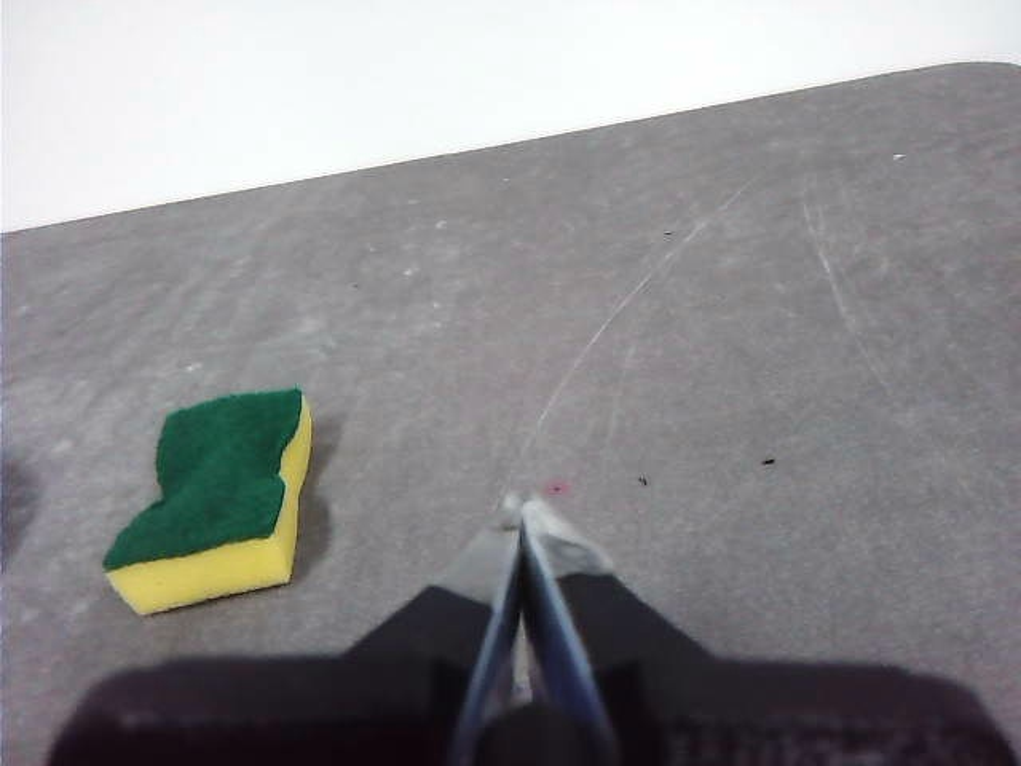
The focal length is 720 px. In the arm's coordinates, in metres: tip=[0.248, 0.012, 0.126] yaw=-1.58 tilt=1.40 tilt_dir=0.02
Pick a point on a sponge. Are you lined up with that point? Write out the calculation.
Sponge: at (222, 497)
Spot straight below the gripper: below the picture
Gap right in the picture ≈ -0.133 m
Gap up in the picture ≈ 0.124 m
Picture right, in the arm's axes = (cos(yaw), sin(yaw)) = (cos(-1.58), sin(-1.58)) = (-0.009, -1.000)
Picture up, in the arm's axes = (-sin(yaw), cos(yaw)) = (1.000, -0.009)
Move = gap right * picture right + gap up * picture up = -0.133 * (-0.009, -1.000) + 0.124 * (1.000, -0.009) = (0.125, 0.132) m
New position = tip + move = (0.248, 0.012) + (0.125, 0.132) = (0.373, 0.144) m
Length of the move = sqrt(0.125^2 + 0.132^2) = 0.182 m
Lined up (within 0.02 m)? 0.182 >= 0.02, so no
